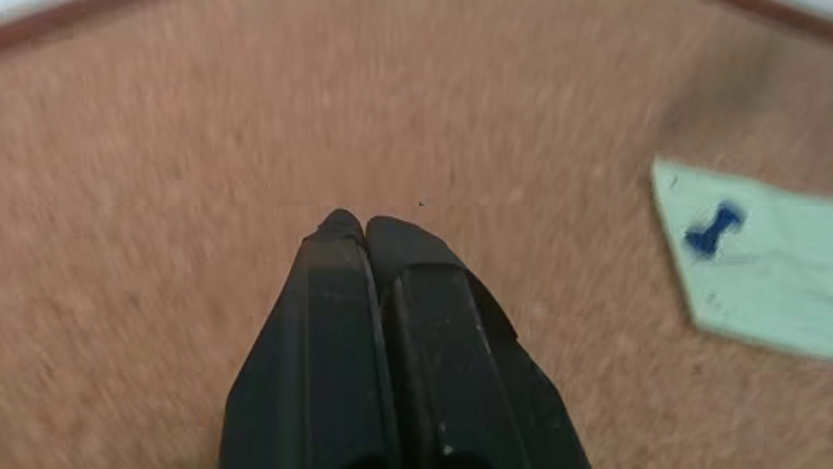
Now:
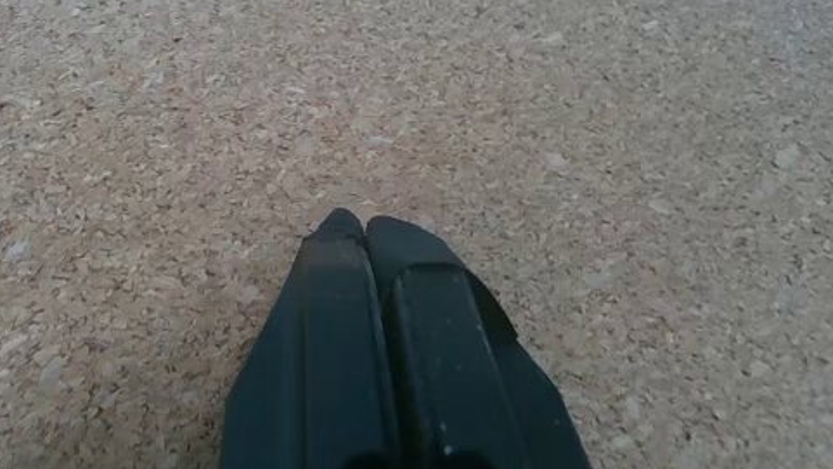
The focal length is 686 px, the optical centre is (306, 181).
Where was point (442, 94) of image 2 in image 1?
hidden
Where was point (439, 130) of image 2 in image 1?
hidden
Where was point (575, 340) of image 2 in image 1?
out of view
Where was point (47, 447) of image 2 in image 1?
out of view
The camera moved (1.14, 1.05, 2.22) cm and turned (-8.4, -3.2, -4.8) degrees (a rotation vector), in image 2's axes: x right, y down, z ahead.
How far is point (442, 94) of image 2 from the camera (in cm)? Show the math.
Match in image 1: hidden, so can't triangulate
Estimated depth ~ 13.1 cm
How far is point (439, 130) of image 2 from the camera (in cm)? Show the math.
Match in image 1: hidden, so can't triangulate
Estimated depth ~ 12.5 cm
